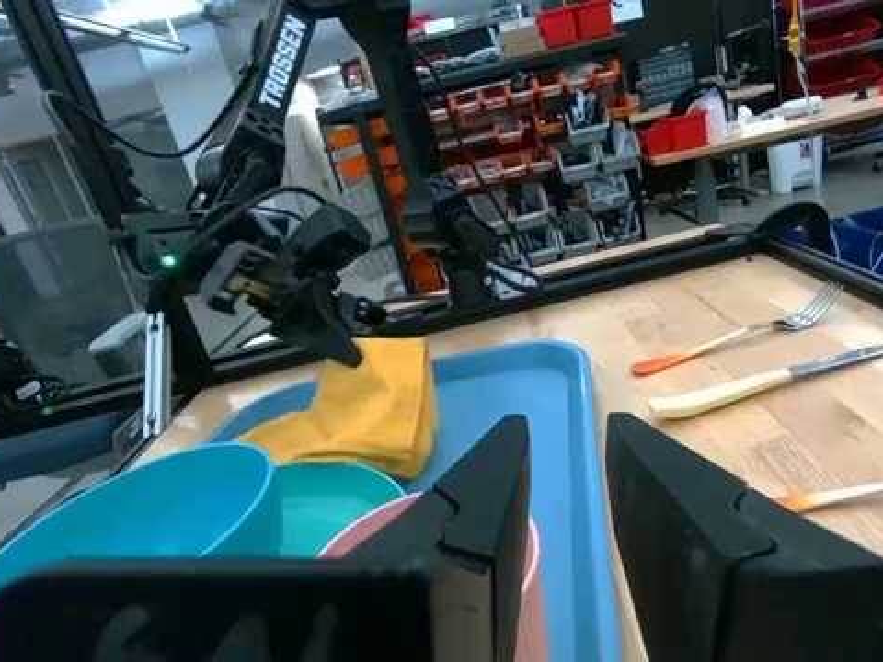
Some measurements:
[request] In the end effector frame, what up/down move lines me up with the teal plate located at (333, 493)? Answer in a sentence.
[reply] It's 19.1 cm down.
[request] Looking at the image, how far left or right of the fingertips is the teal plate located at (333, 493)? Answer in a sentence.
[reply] My estimate is 13.0 cm to the left.
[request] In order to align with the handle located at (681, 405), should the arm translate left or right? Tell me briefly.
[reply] right
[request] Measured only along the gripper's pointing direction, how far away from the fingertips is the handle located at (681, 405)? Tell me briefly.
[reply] Close to 28.2 cm.
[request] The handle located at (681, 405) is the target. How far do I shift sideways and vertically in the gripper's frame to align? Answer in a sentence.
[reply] Shift 11.3 cm to the right and 14.0 cm down.
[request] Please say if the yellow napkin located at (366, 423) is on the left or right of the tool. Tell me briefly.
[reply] My answer: left.
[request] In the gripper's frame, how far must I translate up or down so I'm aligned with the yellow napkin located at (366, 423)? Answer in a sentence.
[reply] You'd move 16.8 cm down.
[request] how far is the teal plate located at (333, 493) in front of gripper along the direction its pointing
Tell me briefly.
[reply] The teal plate located at (333, 493): 24.7 cm.
